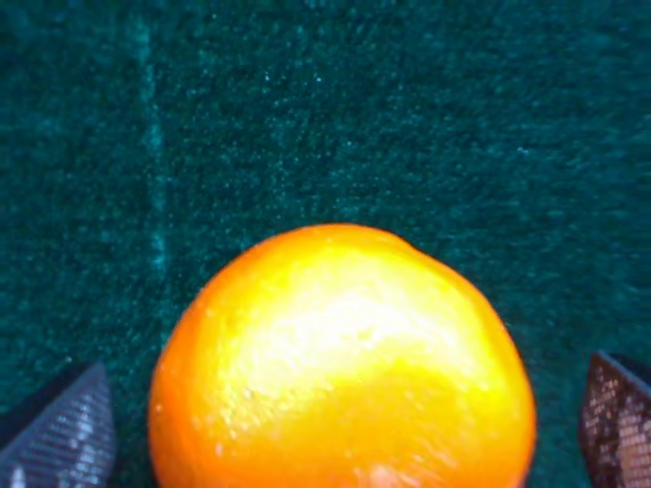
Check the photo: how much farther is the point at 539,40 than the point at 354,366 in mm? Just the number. 62
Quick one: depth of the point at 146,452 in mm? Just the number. 154
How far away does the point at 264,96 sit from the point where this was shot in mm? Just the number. 154
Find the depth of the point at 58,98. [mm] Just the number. 150
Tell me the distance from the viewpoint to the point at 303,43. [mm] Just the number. 155
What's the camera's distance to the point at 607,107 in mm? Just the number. 163
